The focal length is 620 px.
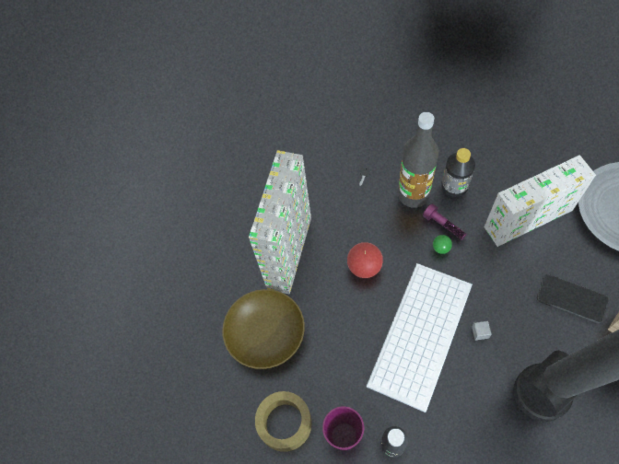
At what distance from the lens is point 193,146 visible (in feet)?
5.234

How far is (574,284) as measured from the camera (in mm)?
1356

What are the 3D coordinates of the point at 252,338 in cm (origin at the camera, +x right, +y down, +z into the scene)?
(-12.3, 23.2, 135.4)

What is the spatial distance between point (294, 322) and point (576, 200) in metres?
0.691

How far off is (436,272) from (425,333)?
148 mm

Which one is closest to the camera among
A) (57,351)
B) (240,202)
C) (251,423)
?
(251,423)

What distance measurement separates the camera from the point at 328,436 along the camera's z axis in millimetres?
1189

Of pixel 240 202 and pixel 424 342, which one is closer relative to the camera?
pixel 424 342

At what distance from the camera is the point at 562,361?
1075mm

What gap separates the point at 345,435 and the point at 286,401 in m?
0.137

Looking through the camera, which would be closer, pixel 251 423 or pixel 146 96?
pixel 251 423

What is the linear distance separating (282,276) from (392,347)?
27.9cm

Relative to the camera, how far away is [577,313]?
1326mm

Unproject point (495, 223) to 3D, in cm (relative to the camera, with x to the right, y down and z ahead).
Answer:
(41.4, -1.9, 137.4)

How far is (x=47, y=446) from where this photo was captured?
4.219ft

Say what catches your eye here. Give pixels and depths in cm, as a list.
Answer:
- block (481,330): 130.1 cm
- keyboard (419,337): 132.0 cm

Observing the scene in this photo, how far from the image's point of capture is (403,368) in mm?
1290

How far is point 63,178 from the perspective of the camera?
1.578 metres
